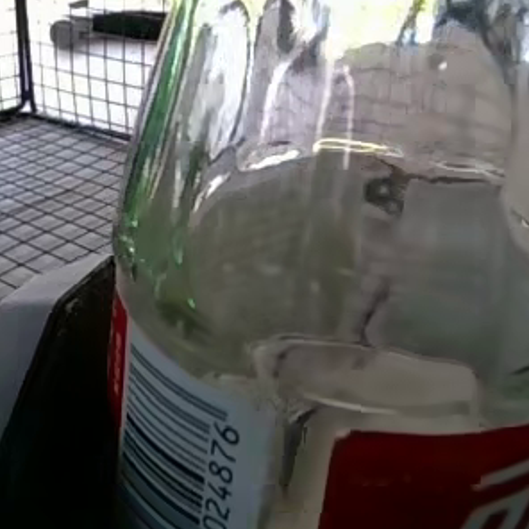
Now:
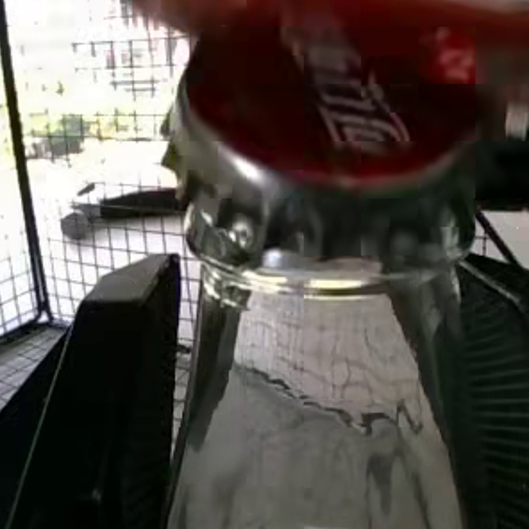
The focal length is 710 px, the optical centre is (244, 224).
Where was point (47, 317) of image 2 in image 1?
[30, 107]
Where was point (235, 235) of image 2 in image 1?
moved
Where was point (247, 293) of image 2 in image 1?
out of view
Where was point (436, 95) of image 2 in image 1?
moved
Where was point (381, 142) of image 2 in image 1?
moved
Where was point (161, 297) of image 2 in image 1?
on the gripper
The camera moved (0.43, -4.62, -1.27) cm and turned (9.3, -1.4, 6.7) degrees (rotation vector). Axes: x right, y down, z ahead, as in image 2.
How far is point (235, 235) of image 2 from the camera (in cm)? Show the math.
In image 1: it moved, so can't triangulate
Depth by eye: about 7.6 cm
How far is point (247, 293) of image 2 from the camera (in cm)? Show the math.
In image 1: out of view, so can't triangulate
Depth by eye: about 8.0 cm
